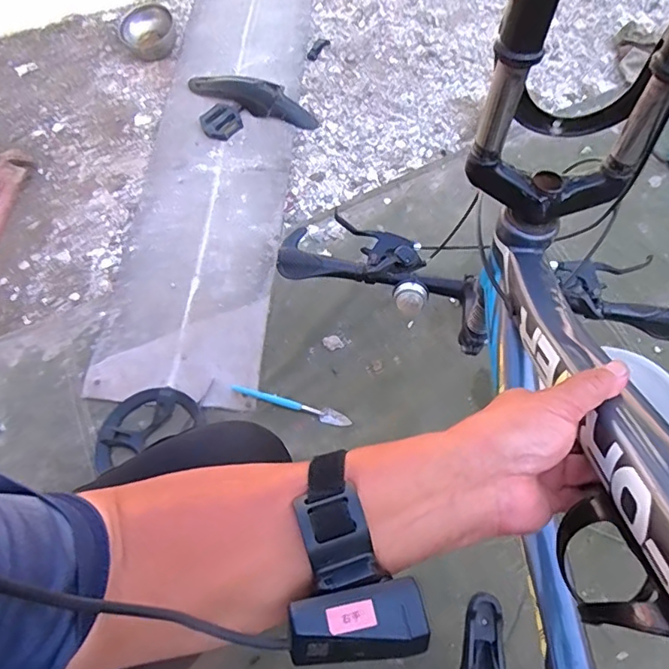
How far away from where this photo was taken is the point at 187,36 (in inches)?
48.74

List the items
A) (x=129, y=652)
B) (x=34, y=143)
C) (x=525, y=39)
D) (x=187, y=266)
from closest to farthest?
(x=129, y=652) < (x=525, y=39) < (x=187, y=266) < (x=34, y=143)

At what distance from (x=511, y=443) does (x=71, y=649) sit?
243mm

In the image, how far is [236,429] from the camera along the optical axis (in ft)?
1.301

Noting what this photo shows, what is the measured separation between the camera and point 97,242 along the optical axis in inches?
41.71

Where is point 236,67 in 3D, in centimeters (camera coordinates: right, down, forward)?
(-22.0, -60.1, 119.7)

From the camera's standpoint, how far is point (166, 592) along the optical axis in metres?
0.275

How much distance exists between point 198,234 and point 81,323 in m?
0.273

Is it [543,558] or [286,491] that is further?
[543,558]

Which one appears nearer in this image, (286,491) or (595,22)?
(286,491)

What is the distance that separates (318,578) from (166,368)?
697 mm

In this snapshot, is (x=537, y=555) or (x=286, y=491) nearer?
(x=286, y=491)

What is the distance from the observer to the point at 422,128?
3.666 feet

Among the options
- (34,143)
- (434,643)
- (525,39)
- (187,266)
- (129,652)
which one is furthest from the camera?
(34,143)

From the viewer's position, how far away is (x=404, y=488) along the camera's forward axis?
0.985ft

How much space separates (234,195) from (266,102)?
22.0 centimetres

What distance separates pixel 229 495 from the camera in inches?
11.66

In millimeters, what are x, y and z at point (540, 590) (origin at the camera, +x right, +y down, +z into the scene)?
(163, 202, 406)

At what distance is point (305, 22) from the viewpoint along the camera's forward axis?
1.243m

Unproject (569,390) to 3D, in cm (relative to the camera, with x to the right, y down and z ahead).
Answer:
(14.6, 3.5, 32.0)

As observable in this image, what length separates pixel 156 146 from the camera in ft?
3.790

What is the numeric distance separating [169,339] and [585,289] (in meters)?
0.684

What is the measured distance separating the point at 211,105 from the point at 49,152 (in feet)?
1.220
